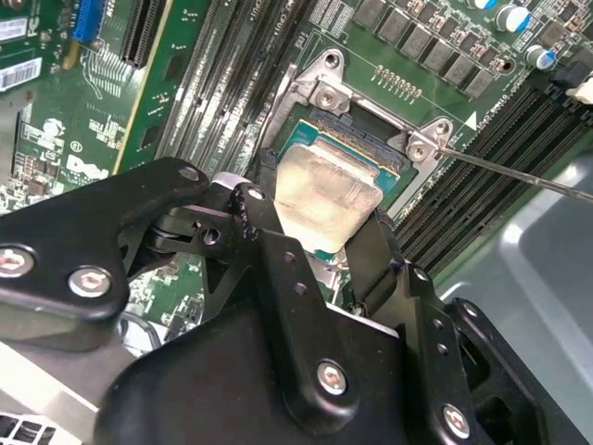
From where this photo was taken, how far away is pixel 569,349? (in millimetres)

From the lens, pixel 569,349 is about 138 millimeters away.

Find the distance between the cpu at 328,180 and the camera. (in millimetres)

From the viewpoint of this photo, the cpu at 328,180 is 139 millimeters away.

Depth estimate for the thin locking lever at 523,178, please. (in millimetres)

In this image, the depth of the thin locking lever at 523,178 is roughly 117 millimeters.

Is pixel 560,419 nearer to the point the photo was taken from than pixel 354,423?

No

